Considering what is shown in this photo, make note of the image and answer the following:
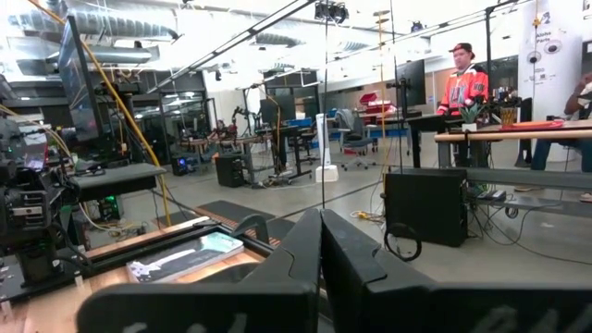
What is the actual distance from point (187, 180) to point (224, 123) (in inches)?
50.69

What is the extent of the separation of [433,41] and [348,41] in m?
1.459

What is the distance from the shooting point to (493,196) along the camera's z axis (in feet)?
8.205

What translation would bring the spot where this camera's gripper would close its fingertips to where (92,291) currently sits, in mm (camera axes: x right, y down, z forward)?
(-392, 214, 450)

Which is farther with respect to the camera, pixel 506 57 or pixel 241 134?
pixel 241 134

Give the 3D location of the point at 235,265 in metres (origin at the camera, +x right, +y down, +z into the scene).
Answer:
(-0.111, 0.183, 0.568)

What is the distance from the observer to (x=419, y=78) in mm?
3218

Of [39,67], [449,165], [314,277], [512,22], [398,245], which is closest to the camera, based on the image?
[314,277]

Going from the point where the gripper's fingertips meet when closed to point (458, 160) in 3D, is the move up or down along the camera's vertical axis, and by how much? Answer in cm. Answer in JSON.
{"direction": "up", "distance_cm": 9.2}

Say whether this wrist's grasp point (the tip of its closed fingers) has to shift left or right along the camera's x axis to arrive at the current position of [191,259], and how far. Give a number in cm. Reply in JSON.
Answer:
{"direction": "left", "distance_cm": 22.7}

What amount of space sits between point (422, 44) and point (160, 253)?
5682 mm

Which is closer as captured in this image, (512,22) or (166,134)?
(512,22)

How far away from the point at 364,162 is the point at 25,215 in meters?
5.289

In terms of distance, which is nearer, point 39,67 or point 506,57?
point 506,57

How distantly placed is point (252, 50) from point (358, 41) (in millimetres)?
1969

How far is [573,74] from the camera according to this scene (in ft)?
10.549

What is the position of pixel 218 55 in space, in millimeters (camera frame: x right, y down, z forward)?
(-1378, -2068, 5466)

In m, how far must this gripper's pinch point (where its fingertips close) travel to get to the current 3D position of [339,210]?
3.289

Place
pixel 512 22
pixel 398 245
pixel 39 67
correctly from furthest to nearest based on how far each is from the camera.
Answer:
pixel 39 67
pixel 512 22
pixel 398 245

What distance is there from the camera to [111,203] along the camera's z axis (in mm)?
3562

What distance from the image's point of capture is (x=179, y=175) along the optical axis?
5.880 metres

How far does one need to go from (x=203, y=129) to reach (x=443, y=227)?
4673mm

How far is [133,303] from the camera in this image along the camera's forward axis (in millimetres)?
35

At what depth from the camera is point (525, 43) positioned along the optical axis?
3.467 m

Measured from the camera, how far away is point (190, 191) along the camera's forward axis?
16.451 ft

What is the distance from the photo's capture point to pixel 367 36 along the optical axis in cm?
544.8

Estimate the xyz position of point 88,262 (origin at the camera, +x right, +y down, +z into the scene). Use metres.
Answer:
(-0.447, 0.203, 0.643)
